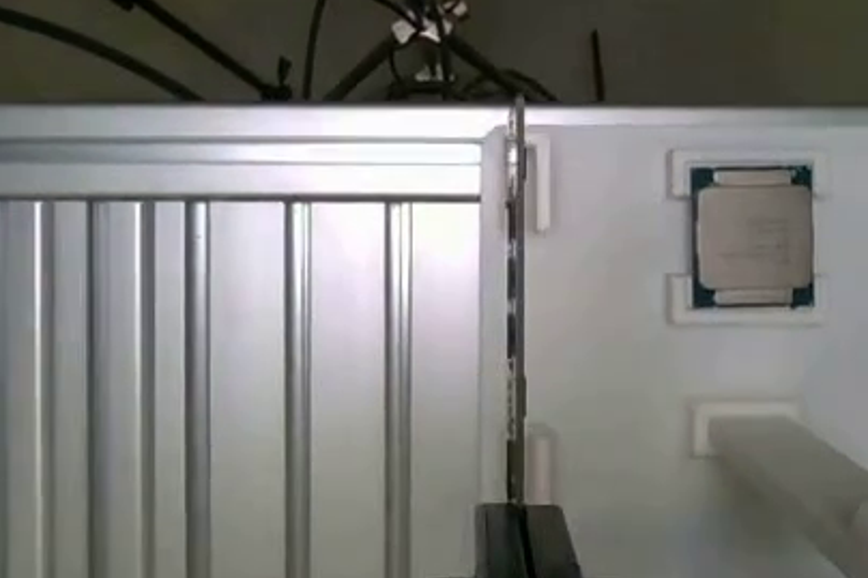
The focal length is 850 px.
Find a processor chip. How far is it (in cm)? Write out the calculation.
Position in the image: (753, 213)
Endpoints: (753, 168), (753, 306)
Span in pixels = 306 - 168 = 138 px
Actual span: about 5.1 cm
Depth = focal length * actual span / span in pixels = 850 * 5.1 / 138 = 31.4 cm
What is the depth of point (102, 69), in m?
1.178
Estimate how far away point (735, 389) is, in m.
0.321
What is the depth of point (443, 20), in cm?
80.5
